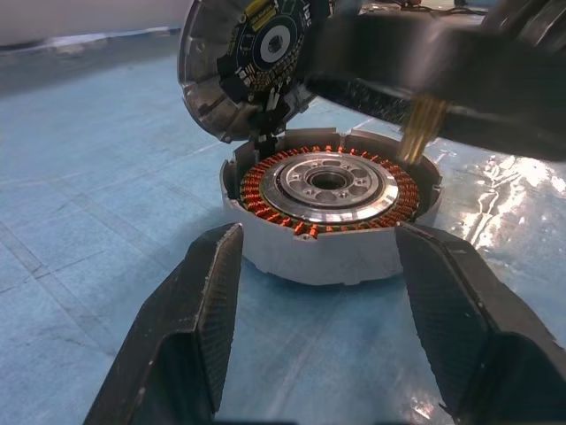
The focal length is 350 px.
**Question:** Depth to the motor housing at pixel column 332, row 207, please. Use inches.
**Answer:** About 5 inches

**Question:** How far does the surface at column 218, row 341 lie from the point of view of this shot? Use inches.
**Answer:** About 3 inches

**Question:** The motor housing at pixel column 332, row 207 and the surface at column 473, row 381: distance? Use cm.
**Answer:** About 8 centimetres

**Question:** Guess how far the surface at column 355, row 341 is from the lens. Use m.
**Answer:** About 0.12 metres

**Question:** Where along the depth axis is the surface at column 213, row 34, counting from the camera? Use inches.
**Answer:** About 5 inches

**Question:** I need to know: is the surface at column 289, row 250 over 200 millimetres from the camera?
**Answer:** No

